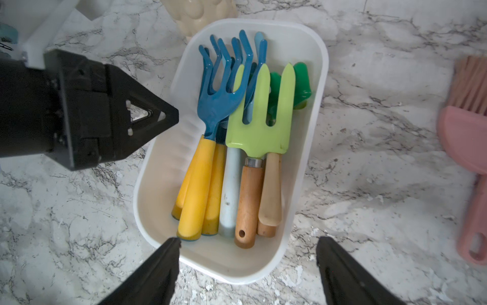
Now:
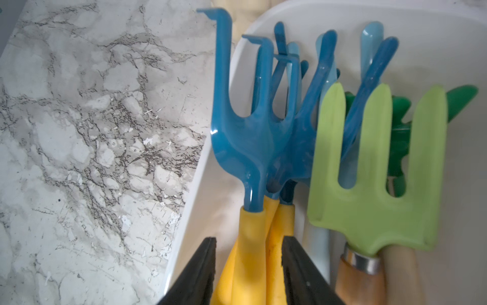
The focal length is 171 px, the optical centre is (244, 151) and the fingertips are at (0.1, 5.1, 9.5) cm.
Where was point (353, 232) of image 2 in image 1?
[247, 145]
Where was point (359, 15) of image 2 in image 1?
[252, 28]
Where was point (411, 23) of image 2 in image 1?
[275, 31]
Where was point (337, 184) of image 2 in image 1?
[241, 122]
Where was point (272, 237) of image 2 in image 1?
[214, 161]
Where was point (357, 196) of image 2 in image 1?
[251, 128]
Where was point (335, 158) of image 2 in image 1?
[241, 108]
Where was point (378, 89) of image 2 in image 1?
[262, 67]
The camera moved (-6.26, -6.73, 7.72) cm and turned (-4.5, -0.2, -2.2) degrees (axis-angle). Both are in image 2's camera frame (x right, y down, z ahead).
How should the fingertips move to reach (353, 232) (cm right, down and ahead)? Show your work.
Same point in image 1: (247, 145)
Lens distortion: small
Without the rotation = (247, 145) rotated by (4.5, 0.2, 2.2) degrees = (248, 132)
Shift in x = 248 - 353 = -105 px
Pixels from centre = 248 - 244 = 4 px
Depth = (focal length × move right - pixels from centre × move ahead) / shift = (171 × (-6.26) - 4 × 7.72) / (-105) = (-1070.46 - 30.88) / (-105) = -1101.34 / (-105) = 10.5 cm
Right of the camera ≈ 6.7 cm
Down from the camera ≈ 4.6 cm
Offset = (right, down, depth) - fingertips = (6.7, 4.6, 10.5) - (0.1, 5.1, 9.5) = (6.6, -0.5, 1.0) cm
If I closed now, would that point be between the fingertips? no
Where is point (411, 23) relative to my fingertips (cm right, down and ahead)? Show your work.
Same point in image 1: (275, 31)
Lens distortion: small
Without the rotation = (275, 31) rotated by (4.5, 0.2, 2.2) degrees = (283, 11)
Shift in x = 283 - 411 = -128 px
Pixels from centre = 283 - 244 = 39 px
Depth = (focal length × move right - pixels from centre × move ahead) / shift = (171 × (-6.26) - 39 × 7.72) / (-128) = (-1070.46 - 301.08) / (-128) = -1371.54 / (-128) = 10.7 cm
Right of the camera ≈ 10.5 cm
Down from the camera ≈ -7.5 cm
Offset = (right, down, depth) - fingertips = (10.5, -7.5, 10.7) - (0.1, 5.1, 9.5) = (10.4, -12.6, 1.2) cm
If I closed now, would that point be between the fingertips? no
